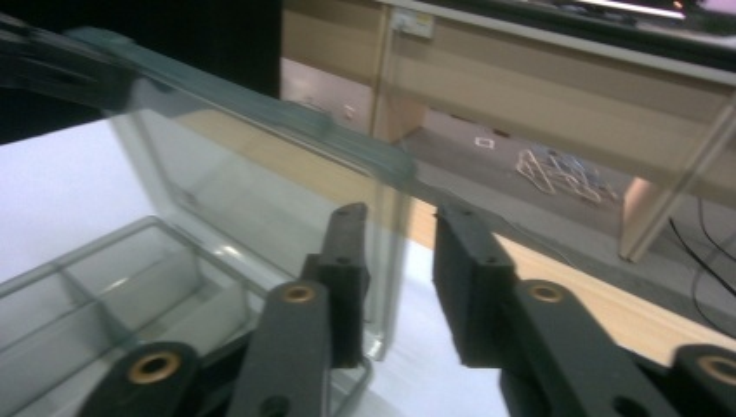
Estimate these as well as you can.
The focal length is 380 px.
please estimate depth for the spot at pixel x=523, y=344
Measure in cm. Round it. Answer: 6cm.
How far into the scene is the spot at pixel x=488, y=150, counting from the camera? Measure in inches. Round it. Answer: 83in.
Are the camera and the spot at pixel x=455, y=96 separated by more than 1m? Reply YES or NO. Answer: YES.
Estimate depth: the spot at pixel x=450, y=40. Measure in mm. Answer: 1445mm.
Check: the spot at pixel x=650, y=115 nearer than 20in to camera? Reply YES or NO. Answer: NO.
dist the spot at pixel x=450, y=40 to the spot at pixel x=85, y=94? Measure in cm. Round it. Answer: 148cm.
